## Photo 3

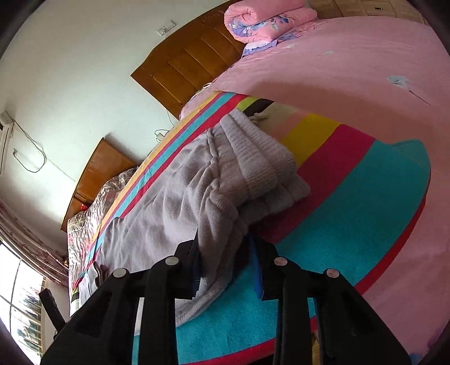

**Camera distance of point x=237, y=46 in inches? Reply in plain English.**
Seen from the camera, point x=237, y=46 lies at a depth of 45.4 inches.

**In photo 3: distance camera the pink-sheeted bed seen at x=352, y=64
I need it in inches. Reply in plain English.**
The distance between the lens and the pink-sheeted bed seen at x=352, y=64 is 11.7 inches.

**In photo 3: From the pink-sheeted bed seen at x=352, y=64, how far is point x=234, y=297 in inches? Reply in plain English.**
The straight-line distance between the pink-sheeted bed seen at x=352, y=64 and point x=234, y=297 is 22.7 inches.

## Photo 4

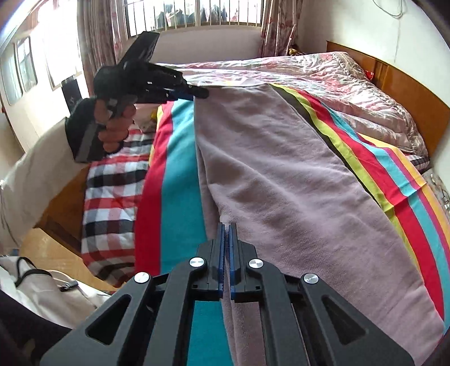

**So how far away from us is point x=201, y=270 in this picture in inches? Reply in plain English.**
In this image, the depth of point x=201, y=270 is roughly 3.1 inches.

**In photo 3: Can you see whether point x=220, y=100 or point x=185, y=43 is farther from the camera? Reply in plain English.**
Between point x=220, y=100 and point x=185, y=43, the object deeper in the scene is point x=185, y=43.

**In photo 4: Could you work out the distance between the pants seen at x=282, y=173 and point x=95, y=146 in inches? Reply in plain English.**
Going straight from the pants seen at x=282, y=173 to point x=95, y=146 covers 9.8 inches.

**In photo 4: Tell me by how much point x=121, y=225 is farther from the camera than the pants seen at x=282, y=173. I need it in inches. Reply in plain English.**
The range offset of point x=121, y=225 beyond the pants seen at x=282, y=173 is 7.1 inches.

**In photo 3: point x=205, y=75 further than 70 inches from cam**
No.

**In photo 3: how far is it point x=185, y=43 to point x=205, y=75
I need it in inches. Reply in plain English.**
In the real scene, point x=185, y=43 and point x=205, y=75 are separated by 14.6 inches, point to point.

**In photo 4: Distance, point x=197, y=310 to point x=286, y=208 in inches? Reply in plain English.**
distance from point x=197, y=310 to point x=286, y=208 is roughly 5.2 inches

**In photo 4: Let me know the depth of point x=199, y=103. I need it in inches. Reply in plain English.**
The estimated depth of point x=199, y=103 from the camera is 10.7 inches.

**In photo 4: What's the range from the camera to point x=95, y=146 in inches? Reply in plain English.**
Seen from the camera, point x=95, y=146 lies at a depth of 7.3 inches.

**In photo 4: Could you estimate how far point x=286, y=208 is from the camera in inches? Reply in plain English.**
Point x=286, y=208 has a depth from the camera of 6.7 inches.

